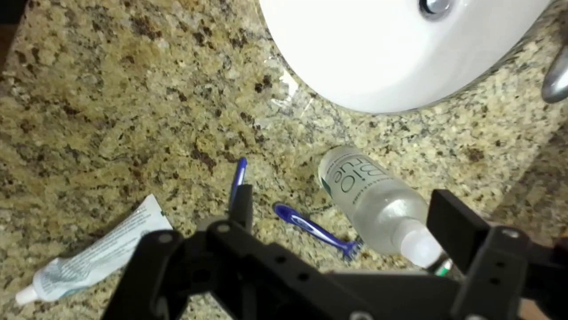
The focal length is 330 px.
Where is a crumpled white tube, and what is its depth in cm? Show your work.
Pixel: (102, 253)
Opposite edges: (31, 302), (162, 213)
Size in the image = sqrt((162 - 31)^2 + (302 - 213)^2) = 158 px
Real size ≈ 16.9 cm
Distance = focal length * real size / size in the image = 330 * 16.9 / 158 = 35.3 cm
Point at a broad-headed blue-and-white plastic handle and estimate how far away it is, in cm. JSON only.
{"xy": [310, 227], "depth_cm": 38.2}
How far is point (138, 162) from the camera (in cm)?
33.2
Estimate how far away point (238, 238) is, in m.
0.110
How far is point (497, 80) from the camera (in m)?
0.375
